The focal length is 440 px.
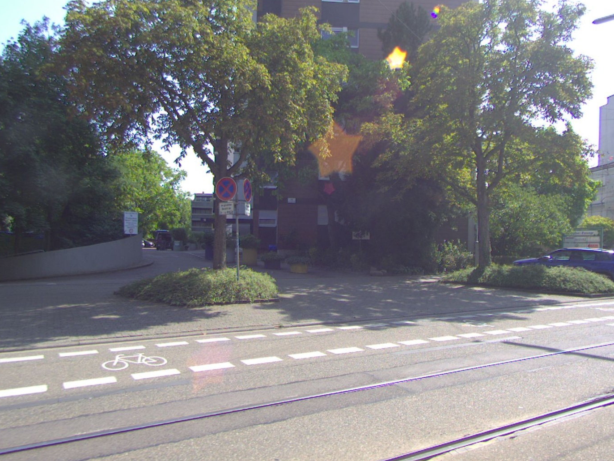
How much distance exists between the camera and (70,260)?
20.9 m

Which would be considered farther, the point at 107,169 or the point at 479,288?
the point at 107,169

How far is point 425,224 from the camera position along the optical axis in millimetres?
21218

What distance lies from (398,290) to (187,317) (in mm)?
7779

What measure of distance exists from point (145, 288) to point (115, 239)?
12784mm

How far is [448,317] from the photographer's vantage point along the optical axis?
9.72 metres

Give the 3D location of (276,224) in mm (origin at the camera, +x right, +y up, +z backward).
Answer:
(-1964, 348, -28110)

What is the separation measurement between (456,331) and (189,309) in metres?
5.49

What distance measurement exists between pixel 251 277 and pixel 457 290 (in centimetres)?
729

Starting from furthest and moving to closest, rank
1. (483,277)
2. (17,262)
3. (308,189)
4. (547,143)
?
1. (308,189)
2. (17,262)
3. (483,277)
4. (547,143)

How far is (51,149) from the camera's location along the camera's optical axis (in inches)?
950

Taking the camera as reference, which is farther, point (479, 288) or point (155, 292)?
point (479, 288)

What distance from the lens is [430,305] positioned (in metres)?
11.7

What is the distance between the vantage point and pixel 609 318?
9727 millimetres

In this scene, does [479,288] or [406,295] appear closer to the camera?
[406,295]

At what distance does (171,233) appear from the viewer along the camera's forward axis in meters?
43.2

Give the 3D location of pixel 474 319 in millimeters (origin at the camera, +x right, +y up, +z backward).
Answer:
(3546, -1813, -9412)

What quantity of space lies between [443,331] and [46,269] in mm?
19236

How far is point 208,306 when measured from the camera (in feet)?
32.2

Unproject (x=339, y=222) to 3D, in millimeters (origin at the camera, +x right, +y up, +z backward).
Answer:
(1689, 373, -23045)

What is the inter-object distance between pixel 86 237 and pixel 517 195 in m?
24.4

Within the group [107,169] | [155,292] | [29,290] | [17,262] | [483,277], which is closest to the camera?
[155,292]

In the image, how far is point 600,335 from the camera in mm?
7878
